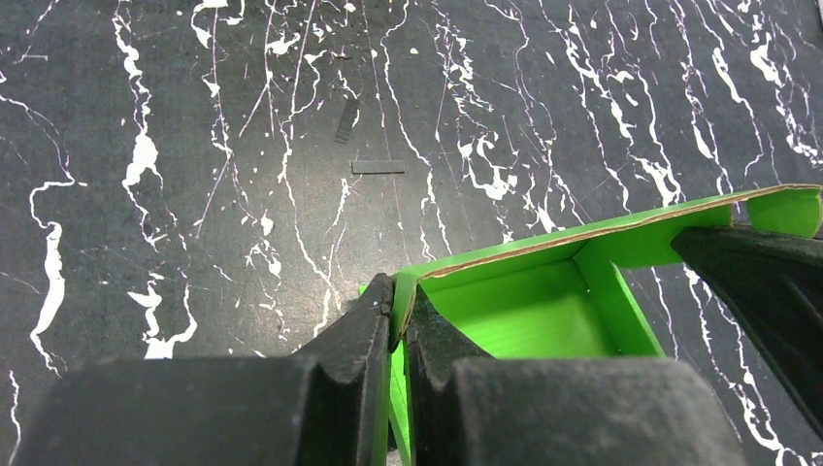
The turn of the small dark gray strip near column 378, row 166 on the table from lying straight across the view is 11 deg.
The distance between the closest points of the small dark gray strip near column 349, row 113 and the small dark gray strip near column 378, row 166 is 1.4 cm.
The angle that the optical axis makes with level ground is 66 deg.
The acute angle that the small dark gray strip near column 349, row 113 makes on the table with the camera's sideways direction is 77 deg.
